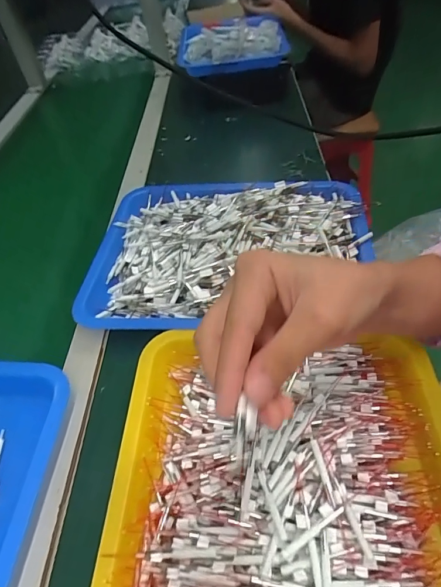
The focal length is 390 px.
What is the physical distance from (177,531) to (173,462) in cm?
4.8

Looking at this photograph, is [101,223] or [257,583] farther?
[101,223]

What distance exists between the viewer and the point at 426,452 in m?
0.29

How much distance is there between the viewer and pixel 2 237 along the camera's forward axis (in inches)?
52.16

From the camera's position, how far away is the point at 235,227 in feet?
1.49

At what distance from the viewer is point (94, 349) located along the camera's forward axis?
0.43 metres

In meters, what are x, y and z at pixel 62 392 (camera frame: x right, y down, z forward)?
(-0.151, 0.095, 0.369)

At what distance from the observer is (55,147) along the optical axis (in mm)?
1187

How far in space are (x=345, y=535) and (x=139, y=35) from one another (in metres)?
1.32

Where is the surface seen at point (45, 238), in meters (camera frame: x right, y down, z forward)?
(-0.629, -0.198, 1.380)

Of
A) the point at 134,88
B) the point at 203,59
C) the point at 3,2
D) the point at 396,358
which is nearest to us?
the point at 396,358

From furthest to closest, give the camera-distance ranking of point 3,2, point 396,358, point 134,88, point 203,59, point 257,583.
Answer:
point 134,88 → point 3,2 → point 203,59 → point 396,358 → point 257,583

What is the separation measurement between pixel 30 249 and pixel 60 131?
0.44 m

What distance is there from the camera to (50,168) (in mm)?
1231

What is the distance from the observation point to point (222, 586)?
9.81 inches

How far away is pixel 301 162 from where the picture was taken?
2.079 ft

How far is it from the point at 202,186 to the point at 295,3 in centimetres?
111.3

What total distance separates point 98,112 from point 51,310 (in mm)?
753

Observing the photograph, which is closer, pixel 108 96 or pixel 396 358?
pixel 396 358

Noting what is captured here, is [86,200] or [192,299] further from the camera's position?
[86,200]

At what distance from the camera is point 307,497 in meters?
0.28

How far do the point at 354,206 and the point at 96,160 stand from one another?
3.387 ft

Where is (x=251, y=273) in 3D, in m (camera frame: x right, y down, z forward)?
(0.016, -0.011, 0.196)
